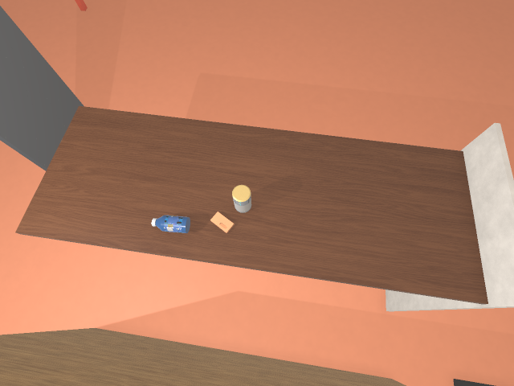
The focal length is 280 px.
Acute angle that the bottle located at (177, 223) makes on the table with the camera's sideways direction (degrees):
5
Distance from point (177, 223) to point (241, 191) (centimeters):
25.5
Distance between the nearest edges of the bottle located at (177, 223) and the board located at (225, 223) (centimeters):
7.5
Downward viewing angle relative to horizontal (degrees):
66
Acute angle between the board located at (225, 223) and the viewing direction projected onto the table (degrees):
52
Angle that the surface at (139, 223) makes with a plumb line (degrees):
90
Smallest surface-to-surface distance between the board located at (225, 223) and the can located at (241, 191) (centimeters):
4.9
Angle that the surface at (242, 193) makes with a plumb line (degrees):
90
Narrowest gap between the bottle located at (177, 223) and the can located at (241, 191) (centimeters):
17.3
